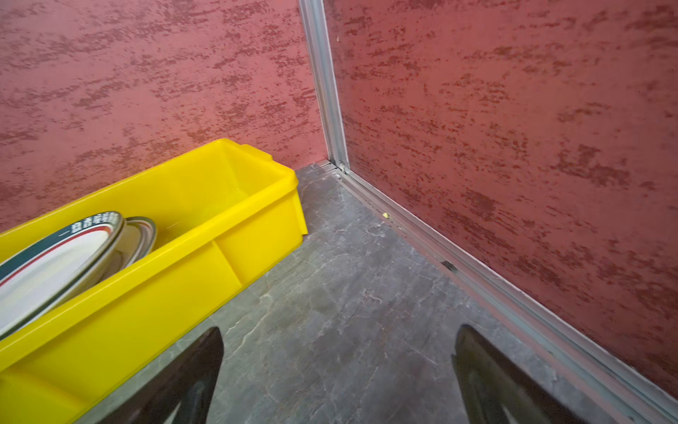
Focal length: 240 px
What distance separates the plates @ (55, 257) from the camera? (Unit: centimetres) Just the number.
28.3

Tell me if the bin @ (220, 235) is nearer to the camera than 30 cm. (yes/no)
yes

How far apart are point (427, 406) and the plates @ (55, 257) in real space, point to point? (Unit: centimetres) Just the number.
42.3

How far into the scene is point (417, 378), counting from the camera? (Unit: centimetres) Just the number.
18.3

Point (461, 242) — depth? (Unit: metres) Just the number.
0.323

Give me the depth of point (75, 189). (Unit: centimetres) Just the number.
36.9

